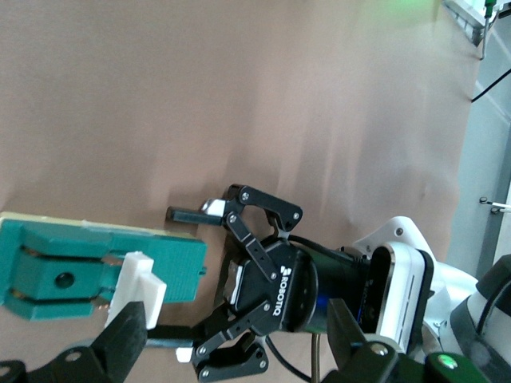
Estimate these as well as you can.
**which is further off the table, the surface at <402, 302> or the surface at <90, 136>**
The surface at <402, 302> is higher.

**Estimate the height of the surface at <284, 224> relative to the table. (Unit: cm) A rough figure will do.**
Its height is 4 cm.

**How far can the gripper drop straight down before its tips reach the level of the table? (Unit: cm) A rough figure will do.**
The tips are 9 cm up.

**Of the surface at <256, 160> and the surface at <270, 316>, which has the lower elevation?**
It's the surface at <256, 160>.

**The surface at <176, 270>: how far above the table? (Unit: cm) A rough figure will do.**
It's 3 cm up.

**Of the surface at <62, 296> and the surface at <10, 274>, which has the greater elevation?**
It's the surface at <62, 296>.

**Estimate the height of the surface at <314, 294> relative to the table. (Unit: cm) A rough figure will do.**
It's 7 cm up.

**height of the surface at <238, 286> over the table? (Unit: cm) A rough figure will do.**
It's 3 cm up.

